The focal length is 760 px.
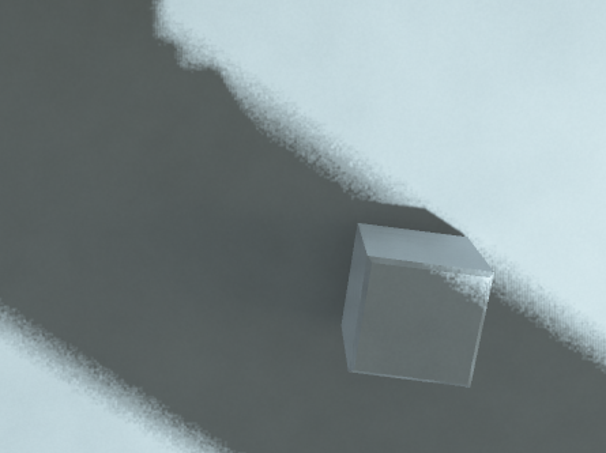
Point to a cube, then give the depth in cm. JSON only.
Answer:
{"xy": [414, 305], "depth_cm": 19.5}

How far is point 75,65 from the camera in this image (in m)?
0.21

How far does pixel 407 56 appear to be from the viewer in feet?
0.69

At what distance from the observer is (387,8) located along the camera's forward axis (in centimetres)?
20.5

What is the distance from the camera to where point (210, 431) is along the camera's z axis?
0.790 feet

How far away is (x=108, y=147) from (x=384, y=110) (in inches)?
3.12

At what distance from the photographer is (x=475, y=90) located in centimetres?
21.2

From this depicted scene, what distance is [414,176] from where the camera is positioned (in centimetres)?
21.9

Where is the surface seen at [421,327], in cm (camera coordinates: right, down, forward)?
(3.0, 2.6, 19.7)

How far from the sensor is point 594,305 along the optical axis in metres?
0.23

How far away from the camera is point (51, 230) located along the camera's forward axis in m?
0.22

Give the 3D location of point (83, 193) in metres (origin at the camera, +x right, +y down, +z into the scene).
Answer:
(-0.064, -0.010, 0.219)

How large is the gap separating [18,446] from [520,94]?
0.613ft
